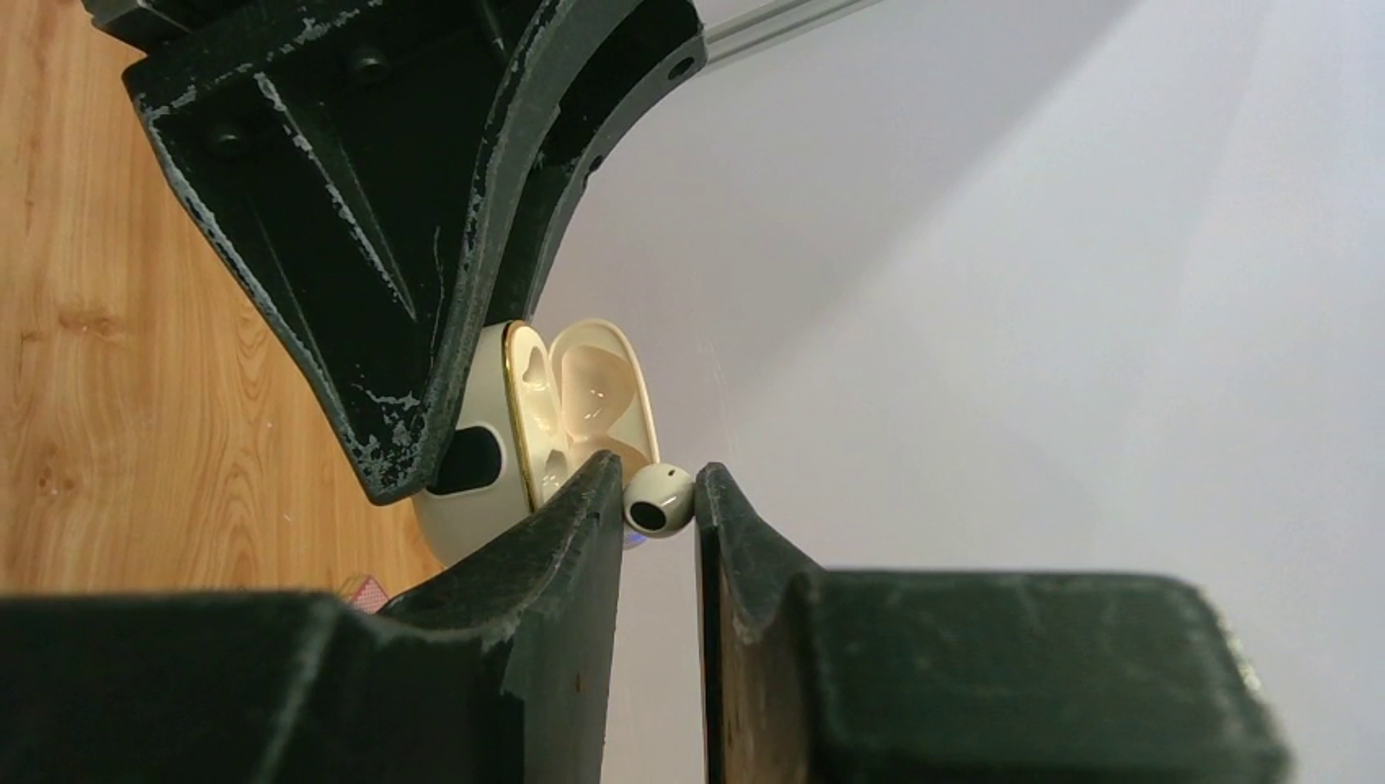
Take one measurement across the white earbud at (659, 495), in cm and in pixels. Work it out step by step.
True size ≈ 1.5 cm
Edge pixels: (659, 464), (659, 536)
Apparent size = 536 − 464 = 72 px
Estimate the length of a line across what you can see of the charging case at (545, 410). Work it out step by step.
True size ≈ 4.7 cm
Edge pixels: (444, 457), (638, 367)
Apparent size = √((638 − 444)² + (457 − 367)²) = 214 px
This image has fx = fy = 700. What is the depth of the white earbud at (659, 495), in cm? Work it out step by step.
Distance = focal length × true size / apparent size = 700 × 1.5 / 72 = 14.6 cm
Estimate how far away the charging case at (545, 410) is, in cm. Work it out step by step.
Distance = focal length × true size / apparent size = 700 × 4.7 / 214 = 15.4 cm
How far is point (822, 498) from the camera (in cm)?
65.2
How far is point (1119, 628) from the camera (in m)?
0.033
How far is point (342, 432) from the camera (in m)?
0.135
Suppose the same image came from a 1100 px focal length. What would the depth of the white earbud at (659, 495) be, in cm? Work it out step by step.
Distance = focal length × true size / apparent size = 1100 × 1.5 / 72 = 22.9 cm
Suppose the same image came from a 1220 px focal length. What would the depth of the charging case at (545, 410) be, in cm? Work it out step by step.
Distance = focal length × true size / apparent size = 1220 × 4.7 / 214 = 26.8 cm
